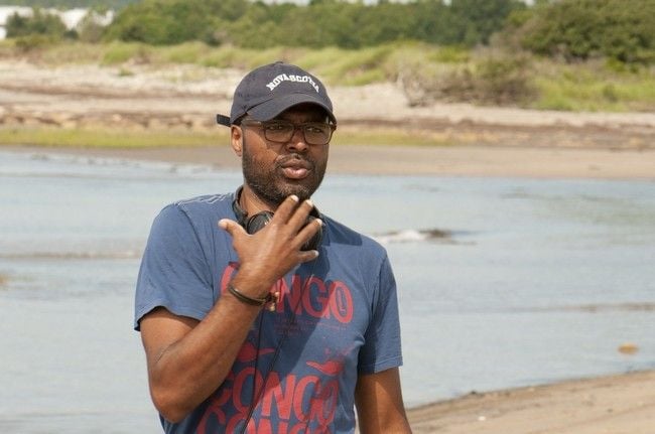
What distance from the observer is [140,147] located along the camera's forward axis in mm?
32781

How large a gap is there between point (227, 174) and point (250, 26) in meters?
53.1

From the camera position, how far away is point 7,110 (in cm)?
3994

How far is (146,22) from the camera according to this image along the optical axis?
2923 inches

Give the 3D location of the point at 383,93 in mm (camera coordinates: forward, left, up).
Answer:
(41906, -1504, 3333)

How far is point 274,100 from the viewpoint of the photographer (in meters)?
2.90

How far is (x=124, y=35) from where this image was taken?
74812mm

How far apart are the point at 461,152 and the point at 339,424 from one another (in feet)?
94.1

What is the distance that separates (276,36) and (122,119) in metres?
34.3

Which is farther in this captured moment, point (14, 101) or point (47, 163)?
point (14, 101)

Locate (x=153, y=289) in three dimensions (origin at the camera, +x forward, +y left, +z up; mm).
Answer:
(2803, 313, -130)

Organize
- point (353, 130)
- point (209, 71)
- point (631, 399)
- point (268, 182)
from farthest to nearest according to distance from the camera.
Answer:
1. point (209, 71)
2. point (353, 130)
3. point (631, 399)
4. point (268, 182)

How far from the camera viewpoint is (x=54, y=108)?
41.3m

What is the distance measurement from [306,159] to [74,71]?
2401 inches

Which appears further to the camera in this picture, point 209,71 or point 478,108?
point 209,71

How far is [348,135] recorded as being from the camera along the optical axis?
34.3 m

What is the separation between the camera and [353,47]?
228 feet

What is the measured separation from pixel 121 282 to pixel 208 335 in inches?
401

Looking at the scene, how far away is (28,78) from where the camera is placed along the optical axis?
60.9 m

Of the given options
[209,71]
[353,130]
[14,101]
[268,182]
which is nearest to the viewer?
[268,182]

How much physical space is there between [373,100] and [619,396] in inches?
1318

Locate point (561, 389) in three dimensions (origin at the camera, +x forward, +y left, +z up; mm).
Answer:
(8250, -1240, -912)

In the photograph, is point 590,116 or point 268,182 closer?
point 268,182
